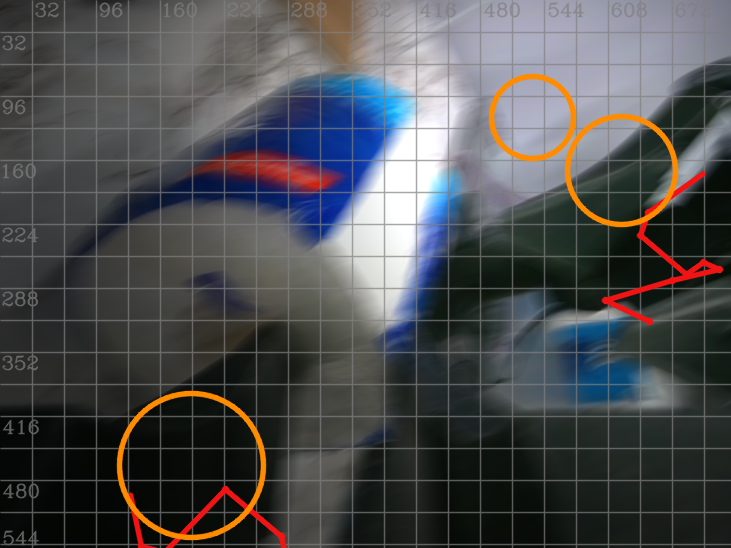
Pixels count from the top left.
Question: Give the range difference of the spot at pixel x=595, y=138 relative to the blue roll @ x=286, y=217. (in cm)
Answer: 51.1 cm

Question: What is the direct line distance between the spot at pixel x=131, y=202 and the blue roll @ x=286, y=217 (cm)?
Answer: 4.5 cm

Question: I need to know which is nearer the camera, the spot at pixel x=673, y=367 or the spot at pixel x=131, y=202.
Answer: The spot at pixel x=131, y=202

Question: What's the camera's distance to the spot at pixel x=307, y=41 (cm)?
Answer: 31.3 cm

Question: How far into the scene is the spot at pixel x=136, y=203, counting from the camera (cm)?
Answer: 11.6 cm

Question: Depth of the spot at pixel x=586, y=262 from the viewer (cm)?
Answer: 22.6 cm

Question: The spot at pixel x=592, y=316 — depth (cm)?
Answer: 65.6 cm

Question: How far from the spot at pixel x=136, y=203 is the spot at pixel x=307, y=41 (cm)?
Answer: 24.7 cm

